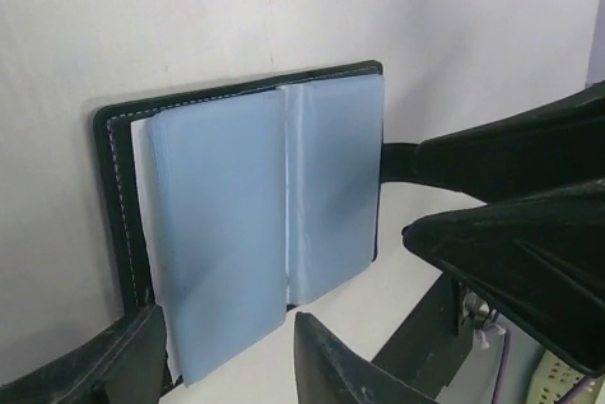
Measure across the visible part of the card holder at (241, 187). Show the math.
True size ≈ 10.2 cm
Edges: (234, 85), (276, 327)
Size in pixels = √((276 - 234)² + (327 - 85)²) = 246 px
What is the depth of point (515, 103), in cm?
39.8
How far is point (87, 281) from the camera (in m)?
0.154
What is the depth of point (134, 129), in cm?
14.9
